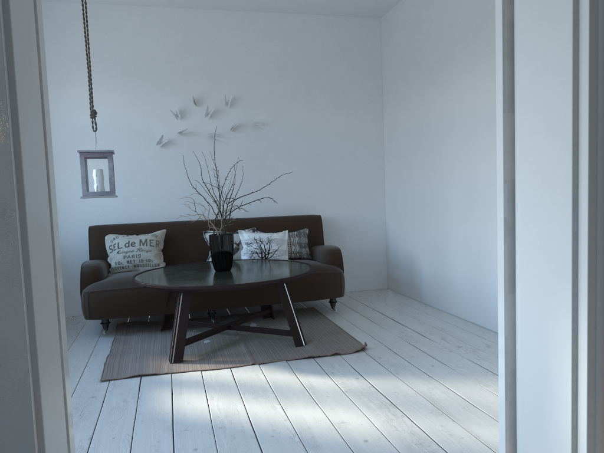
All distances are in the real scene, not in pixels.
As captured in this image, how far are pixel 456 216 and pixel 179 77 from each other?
2.82 meters

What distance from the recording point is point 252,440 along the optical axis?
2.23m

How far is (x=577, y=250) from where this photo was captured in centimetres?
136

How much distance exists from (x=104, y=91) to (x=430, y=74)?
2.91 meters

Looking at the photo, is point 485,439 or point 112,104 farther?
point 112,104

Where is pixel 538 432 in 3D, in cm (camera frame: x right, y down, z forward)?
(69, 57, 153)

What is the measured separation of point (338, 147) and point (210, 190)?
1.38 meters

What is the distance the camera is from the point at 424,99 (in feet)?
15.0

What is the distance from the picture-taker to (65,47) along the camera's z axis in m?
4.64

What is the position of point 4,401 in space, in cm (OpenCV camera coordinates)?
(-55, 31, 96)

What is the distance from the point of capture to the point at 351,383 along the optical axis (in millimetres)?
2855

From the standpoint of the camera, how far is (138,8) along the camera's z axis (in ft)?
15.7

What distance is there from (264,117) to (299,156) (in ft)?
1.68

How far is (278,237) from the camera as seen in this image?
4698 mm

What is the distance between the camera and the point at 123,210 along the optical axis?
191 inches

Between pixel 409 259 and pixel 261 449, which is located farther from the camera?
pixel 409 259

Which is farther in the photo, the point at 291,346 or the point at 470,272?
the point at 470,272

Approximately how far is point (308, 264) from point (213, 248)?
0.74 meters

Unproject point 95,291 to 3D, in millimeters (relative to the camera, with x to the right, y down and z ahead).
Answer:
(-1566, 417, 3962)

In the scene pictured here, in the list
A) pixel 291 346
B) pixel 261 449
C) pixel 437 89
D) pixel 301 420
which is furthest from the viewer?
pixel 437 89

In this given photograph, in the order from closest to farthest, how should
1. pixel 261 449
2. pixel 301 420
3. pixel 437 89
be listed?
pixel 261 449 < pixel 301 420 < pixel 437 89

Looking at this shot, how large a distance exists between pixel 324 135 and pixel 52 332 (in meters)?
4.36

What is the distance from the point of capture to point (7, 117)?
3.09 feet
